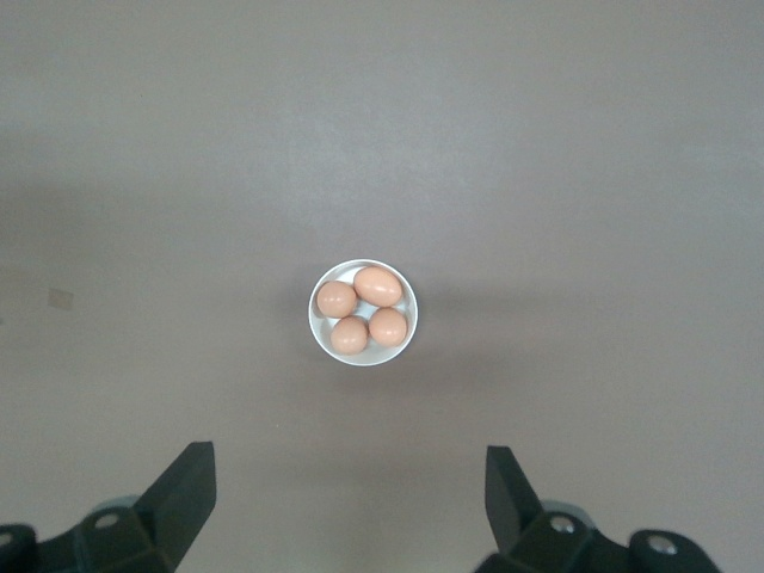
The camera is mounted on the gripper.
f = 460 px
Input: Suppose the bowl @ (375, 355) exactly fills one box and the brown egg @ (388, 327) exactly fills another. Which box holds the brown egg @ (388, 327), the smaller box or the bigger box?
Output: the smaller box
Input: Which of the bowl @ (375, 355) or the brown egg @ (388, 327) would need the larger backdrop to be photographed in full?
Output: the bowl
